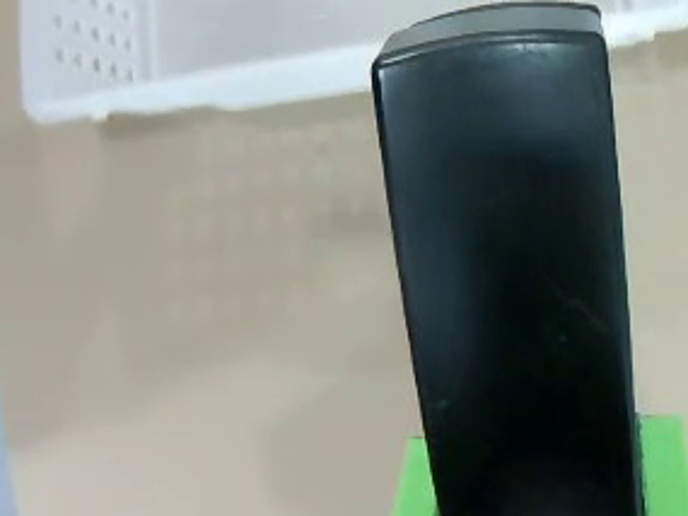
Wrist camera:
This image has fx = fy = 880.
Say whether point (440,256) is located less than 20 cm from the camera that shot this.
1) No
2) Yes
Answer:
2
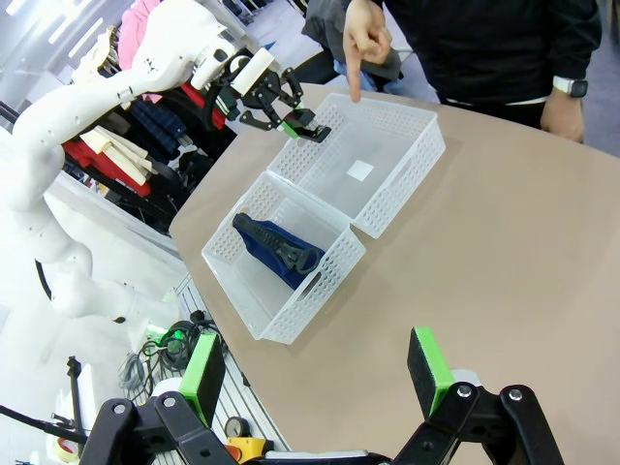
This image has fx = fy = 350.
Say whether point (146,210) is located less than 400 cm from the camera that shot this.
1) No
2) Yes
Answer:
2
